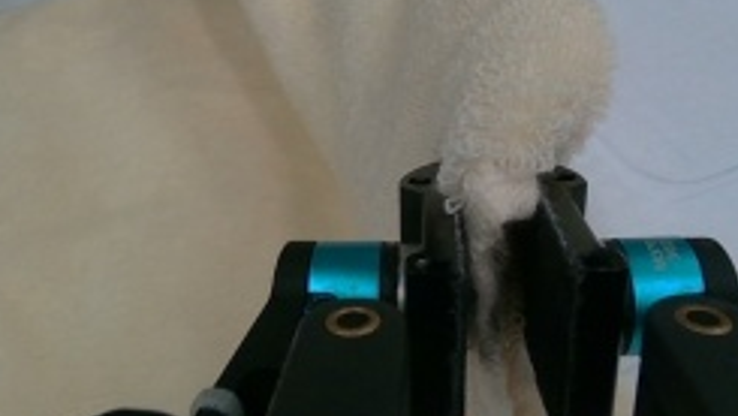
### Compared with the point at (91, 31), is the point at (399, 143) closer to the camera? (yes/no)
yes

### Looking at this photo, is the point at (709, 31) or the point at (299, 25) farther from where the picture was taken? Tell me briefly.
The point at (709, 31) is the farther one.

### For this image, is the camera closer to the point at (600, 58) or not, when compared with the point at (91, 260)? (yes/no)
yes

### the camera and the point at (658, 116) more than 20 cm apart? (yes/no)
yes

### So how far is the point at (399, 143) from the point at (600, 58)? No need to be exact. Tell me briefly.
About 6 cm apart.

### distance the point at (91, 260) and the point at (709, 31)
No need to be exact. Tell me briefly.
It comes to 30 cm.

